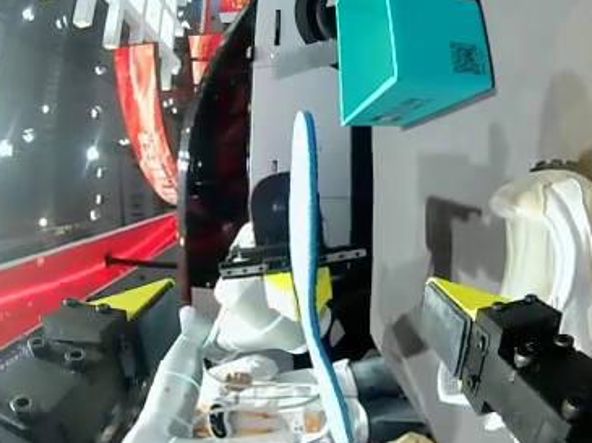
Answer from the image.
Operator: From where the camera is, is the spot at (485, 179) the more distant one compared to the edge-on insole located at (310, 260)? Answer yes or no.
Robot: Yes
Operator: Where along the depth axis is the shoe located at (570, 245), counting from the camera, in meters? Just the number.
Robot: 0.179
Operator: What's the front-to-back distance from the spot at (310, 203) to the spot at (472, 5), relative to the camera, in meters? Just the number.
Robot: 0.162
Operator: Can you tell if the spot at (211, 232) is closer to the camera than the spot at (581, 234)? Answer yes or no.
Robot: No
Operator: How far are the edge-on insole located at (310, 260) and the shoe located at (570, 245) from each other, in meters? Just the number.
Robot: 0.176
Operator: How far back from the lens is the spot at (125, 232), in meters? Just the number.
Robot: 6.605
Operator: How far is the spot at (414, 216) from where the picture was taken, in meters? Just the number.
Robot: 0.692
